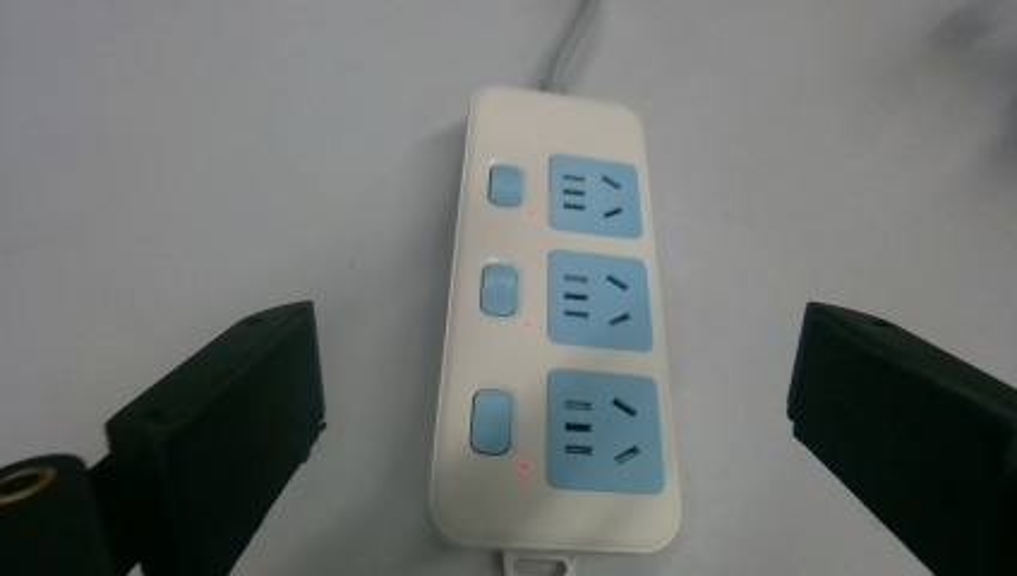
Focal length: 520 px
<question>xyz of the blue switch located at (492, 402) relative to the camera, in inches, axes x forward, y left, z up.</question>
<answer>[6.0, 0.2, -1.3]</answer>
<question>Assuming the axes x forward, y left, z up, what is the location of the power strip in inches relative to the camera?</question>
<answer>[5.7, -0.5, -2.0]</answer>
